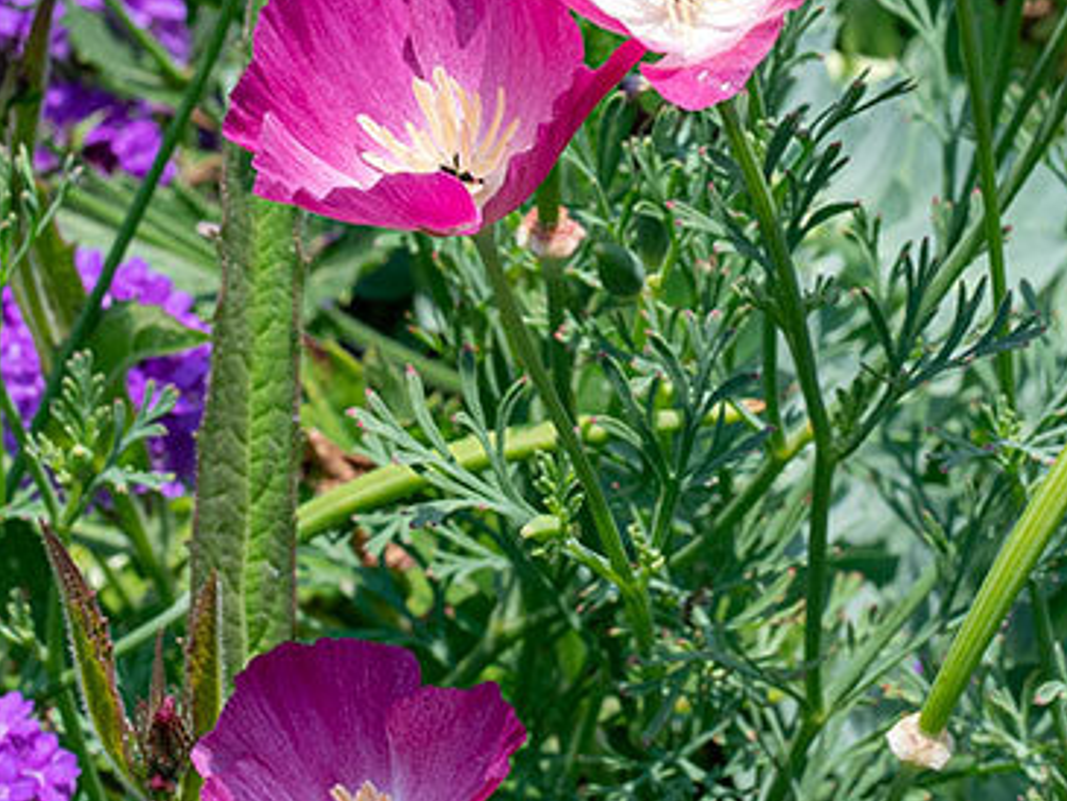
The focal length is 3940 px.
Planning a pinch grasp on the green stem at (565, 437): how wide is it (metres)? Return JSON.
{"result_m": 0.003}

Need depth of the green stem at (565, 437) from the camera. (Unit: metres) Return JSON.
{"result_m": 0.421}

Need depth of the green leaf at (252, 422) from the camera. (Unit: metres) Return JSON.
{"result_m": 0.483}

